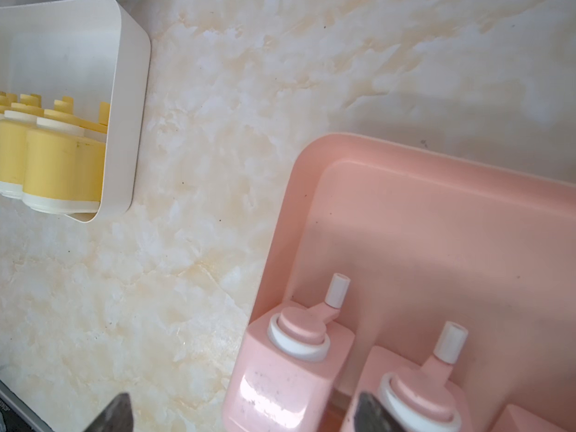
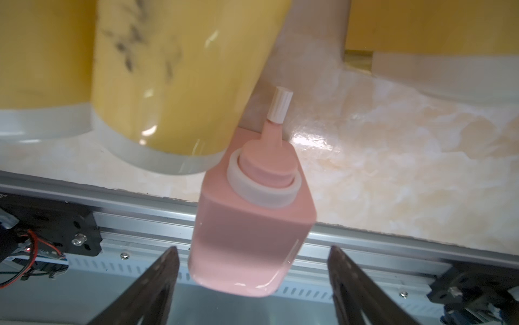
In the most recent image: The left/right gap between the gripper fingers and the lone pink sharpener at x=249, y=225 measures 0.2 centimeters to the left.
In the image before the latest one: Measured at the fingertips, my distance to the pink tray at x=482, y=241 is 17.0 centimeters.
